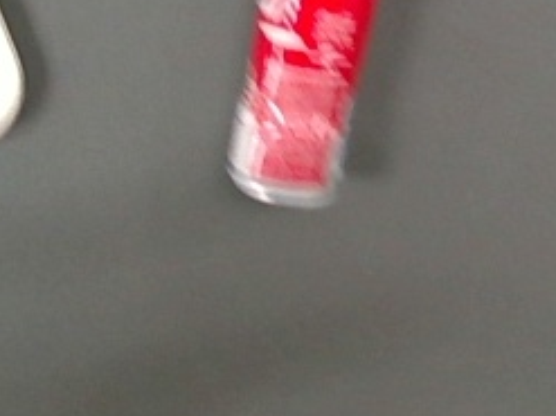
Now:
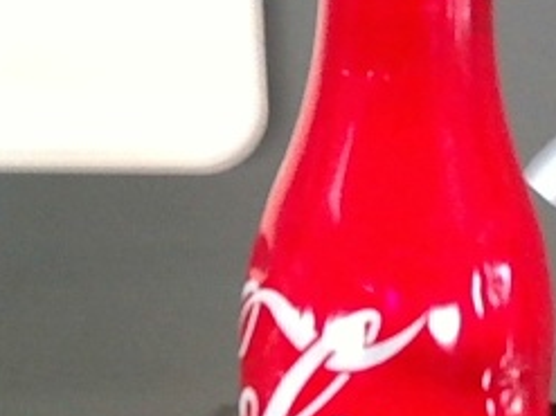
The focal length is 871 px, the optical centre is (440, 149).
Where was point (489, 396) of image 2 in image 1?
moved
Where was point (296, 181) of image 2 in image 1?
moved
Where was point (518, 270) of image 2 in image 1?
moved
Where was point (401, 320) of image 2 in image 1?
moved
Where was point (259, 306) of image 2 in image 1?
moved
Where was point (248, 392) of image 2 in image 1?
moved
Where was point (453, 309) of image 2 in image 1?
moved
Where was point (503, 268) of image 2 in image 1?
moved
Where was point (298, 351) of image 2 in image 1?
moved
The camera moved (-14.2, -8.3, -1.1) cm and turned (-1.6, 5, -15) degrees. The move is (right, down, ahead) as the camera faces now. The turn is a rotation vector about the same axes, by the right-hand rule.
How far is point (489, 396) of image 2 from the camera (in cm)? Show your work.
In image 1: it moved, so can't triangulate
Depth ~ 12.5 cm
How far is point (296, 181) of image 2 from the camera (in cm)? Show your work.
In image 1: it moved, so can't triangulate
Depth ~ 13.2 cm
